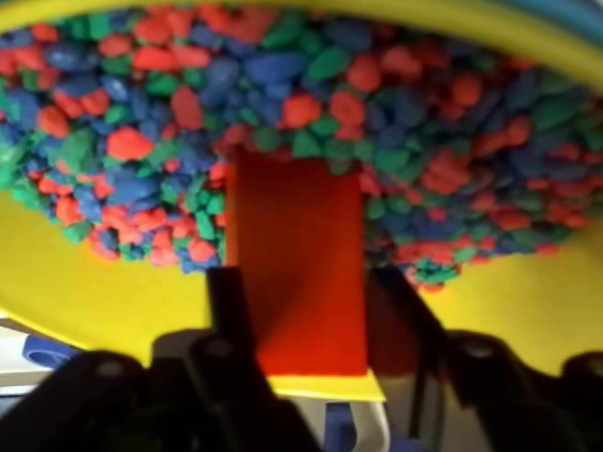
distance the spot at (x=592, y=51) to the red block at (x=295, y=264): 0.08 meters
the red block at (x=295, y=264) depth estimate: 0.17 meters
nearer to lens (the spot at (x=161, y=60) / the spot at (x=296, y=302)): the spot at (x=161, y=60)
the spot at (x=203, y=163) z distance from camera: 0.16 meters
